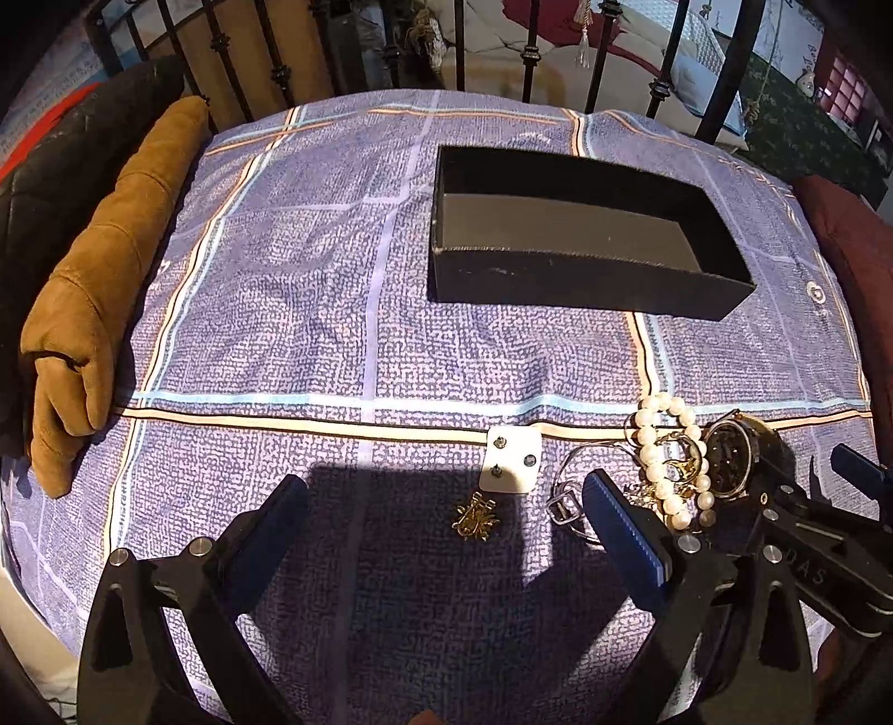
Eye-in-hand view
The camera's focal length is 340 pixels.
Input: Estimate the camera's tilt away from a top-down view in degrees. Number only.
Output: 28
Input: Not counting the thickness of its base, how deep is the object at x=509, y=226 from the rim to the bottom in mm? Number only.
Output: 40
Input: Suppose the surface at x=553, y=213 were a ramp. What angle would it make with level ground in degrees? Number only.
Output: 6
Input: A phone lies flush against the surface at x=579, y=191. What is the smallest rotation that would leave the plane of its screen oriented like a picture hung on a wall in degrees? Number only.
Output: 4
